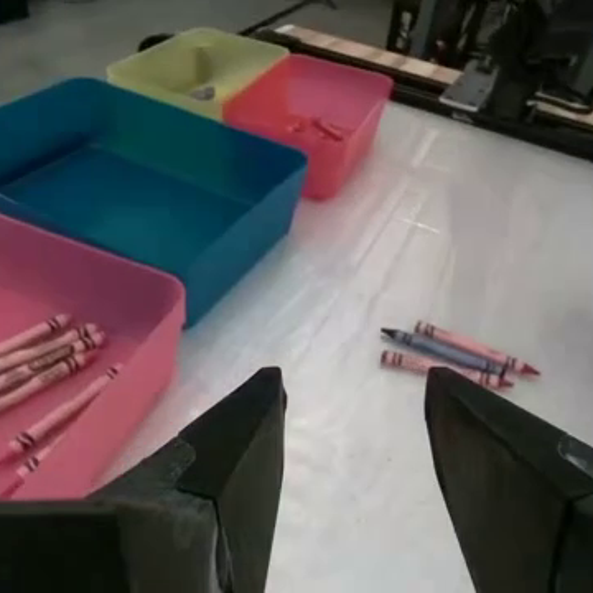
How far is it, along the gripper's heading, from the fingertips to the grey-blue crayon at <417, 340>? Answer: 26.3 cm or so.
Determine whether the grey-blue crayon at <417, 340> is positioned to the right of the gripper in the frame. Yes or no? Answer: Yes.
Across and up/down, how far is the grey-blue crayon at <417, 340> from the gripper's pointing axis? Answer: The gripper should go 7.1 cm right and 10.5 cm down.
